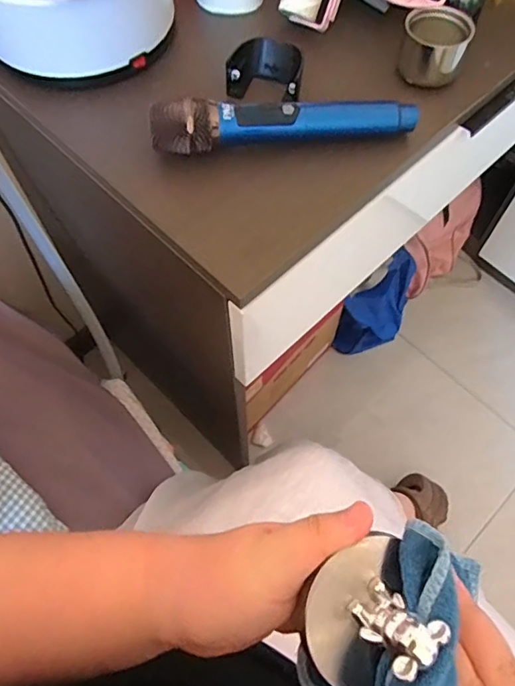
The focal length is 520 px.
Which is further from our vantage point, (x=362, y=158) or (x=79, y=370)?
(x=79, y=370)

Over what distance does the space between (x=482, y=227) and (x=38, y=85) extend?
105.0 cm

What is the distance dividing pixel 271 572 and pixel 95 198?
691 mm

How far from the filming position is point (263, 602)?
0.698 ft

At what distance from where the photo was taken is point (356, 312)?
112.7cm

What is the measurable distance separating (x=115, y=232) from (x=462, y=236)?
0.896 metres

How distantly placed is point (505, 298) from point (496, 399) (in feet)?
0.944

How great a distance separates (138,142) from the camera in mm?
518

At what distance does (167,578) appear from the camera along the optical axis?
22.8 cm

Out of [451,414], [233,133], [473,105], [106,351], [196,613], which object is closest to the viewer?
[196,613]

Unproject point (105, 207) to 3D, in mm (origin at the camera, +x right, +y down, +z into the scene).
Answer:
(-228, -204, 789)

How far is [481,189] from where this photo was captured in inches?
48.31

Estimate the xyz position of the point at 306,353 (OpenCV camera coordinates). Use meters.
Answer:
(0.104, 0.023, 1.103)

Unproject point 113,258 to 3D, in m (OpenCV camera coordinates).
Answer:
(-0.231, -0.136, 0.840)

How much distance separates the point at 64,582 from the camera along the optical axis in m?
0.234

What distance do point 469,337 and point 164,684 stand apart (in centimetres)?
119.8

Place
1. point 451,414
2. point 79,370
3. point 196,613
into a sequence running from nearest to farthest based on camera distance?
point 196,613
point 79,370
point 451,414

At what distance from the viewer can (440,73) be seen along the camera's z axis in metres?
0.537

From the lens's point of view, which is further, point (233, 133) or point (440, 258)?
point (440, 258)

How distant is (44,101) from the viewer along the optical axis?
56.9 centimetres

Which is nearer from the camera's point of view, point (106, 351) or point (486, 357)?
point (106, 351)

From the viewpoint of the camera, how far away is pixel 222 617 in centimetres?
21.1

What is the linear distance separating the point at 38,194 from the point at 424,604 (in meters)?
0.740
